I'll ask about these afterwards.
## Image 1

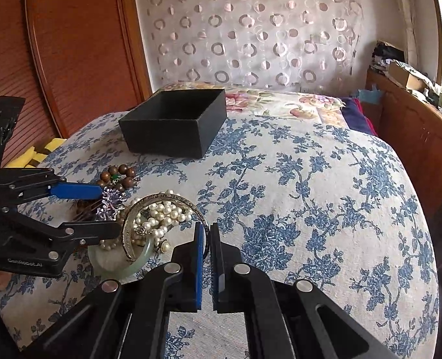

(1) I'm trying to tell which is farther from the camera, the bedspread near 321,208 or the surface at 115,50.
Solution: the surface at 115,50
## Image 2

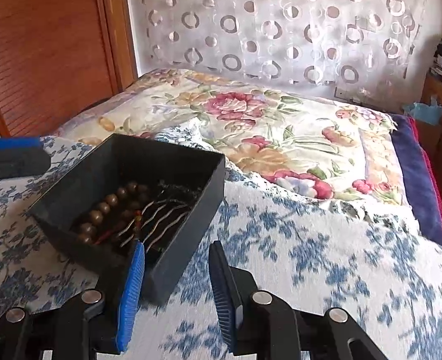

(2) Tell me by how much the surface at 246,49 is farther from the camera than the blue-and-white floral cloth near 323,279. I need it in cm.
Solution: 162.4 centimetres
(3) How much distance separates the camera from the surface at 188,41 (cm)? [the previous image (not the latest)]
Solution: 177.2 centimetres
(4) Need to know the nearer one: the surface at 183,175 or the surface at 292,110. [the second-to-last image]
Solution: the surface at 183,175
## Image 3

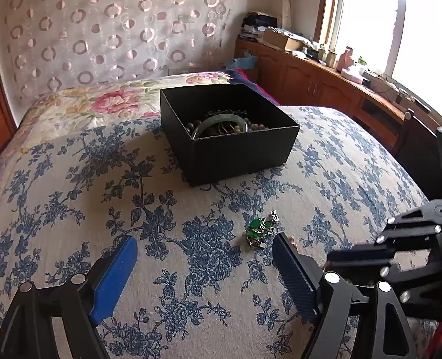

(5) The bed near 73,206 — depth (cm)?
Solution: 16.4 centimetres
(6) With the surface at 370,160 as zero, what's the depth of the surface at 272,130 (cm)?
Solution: -10.8 centimetres
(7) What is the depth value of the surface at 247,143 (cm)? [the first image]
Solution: 28.2 centimetres
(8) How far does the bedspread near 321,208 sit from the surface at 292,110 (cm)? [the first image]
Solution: 101.4 centimetres
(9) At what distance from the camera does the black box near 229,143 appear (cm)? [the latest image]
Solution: 18.1 centimetres
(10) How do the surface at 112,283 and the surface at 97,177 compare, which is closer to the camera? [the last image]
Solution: the surface at 112,283
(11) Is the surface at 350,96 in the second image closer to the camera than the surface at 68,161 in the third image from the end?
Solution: no
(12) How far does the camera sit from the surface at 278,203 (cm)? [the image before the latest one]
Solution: 25.9 centimetres
